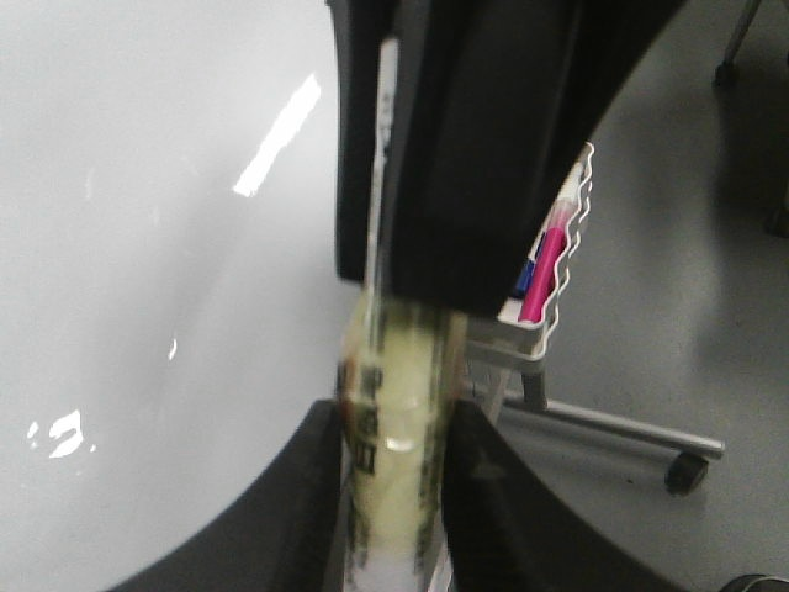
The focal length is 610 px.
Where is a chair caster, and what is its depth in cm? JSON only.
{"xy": [686, 474], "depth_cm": 101.4}
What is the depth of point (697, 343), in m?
1.134
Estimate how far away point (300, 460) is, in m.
0.088
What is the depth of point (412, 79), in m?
0.089
